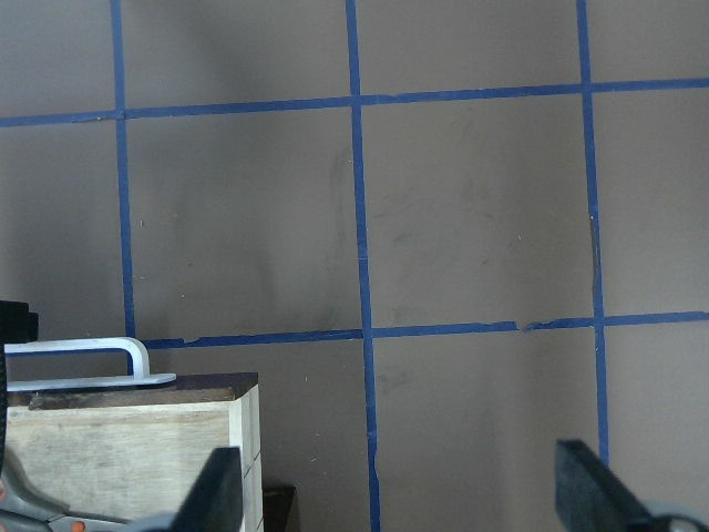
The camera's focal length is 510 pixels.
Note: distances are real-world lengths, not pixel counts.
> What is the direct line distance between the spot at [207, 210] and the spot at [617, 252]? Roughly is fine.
42 centimetres
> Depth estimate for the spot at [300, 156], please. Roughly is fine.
53 centimetres
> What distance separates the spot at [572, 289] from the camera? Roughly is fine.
53 centimetres
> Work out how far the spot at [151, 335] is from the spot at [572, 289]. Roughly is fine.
43 centimetres
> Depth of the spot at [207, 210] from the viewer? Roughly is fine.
53 centimetres
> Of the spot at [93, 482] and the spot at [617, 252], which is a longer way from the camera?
the spot at [617, 252]
